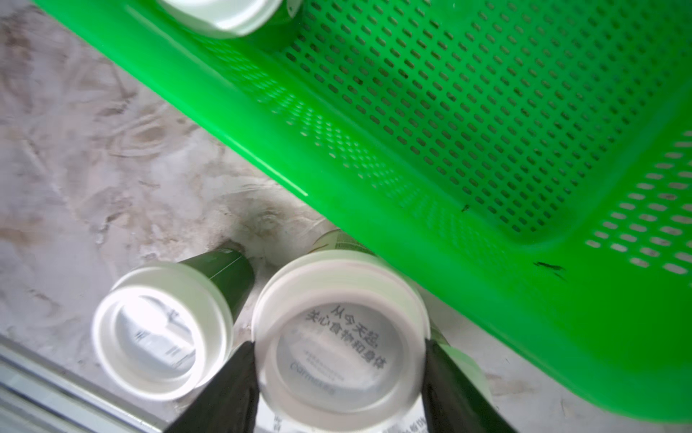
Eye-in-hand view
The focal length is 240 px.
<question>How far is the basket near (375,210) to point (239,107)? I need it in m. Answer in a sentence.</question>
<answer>I'd say 0.060 meters.</answer>
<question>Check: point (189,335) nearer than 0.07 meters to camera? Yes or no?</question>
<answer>no</answer>
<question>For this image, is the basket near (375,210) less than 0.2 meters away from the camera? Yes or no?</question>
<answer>yes</answer>
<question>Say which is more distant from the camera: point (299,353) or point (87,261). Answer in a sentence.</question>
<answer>Point (87,261) is further.</answer>
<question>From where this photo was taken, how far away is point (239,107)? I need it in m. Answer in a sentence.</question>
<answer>I'd estimate 0.088 meters.</answer>
